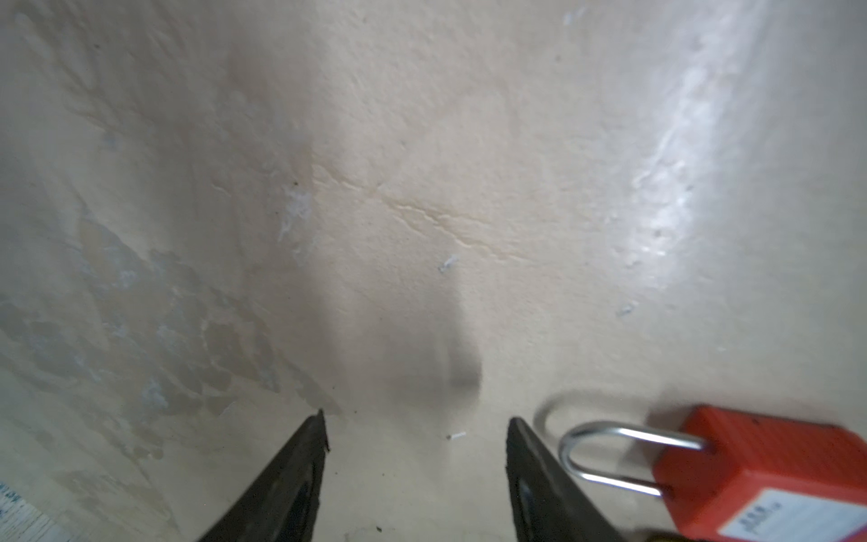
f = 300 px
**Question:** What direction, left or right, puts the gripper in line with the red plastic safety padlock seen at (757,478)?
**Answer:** right

